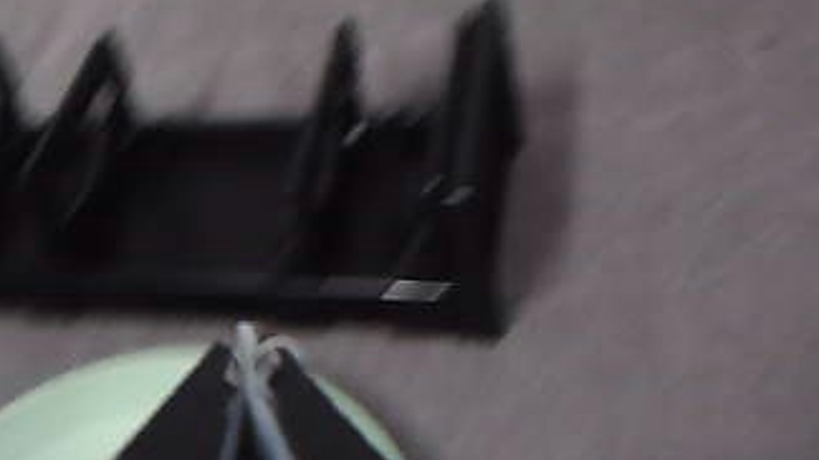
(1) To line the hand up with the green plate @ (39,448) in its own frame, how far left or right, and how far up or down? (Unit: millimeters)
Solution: It's 83 mm to the left and 193 mm down.
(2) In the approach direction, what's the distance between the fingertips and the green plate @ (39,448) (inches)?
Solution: About 9.9 in, forward only.
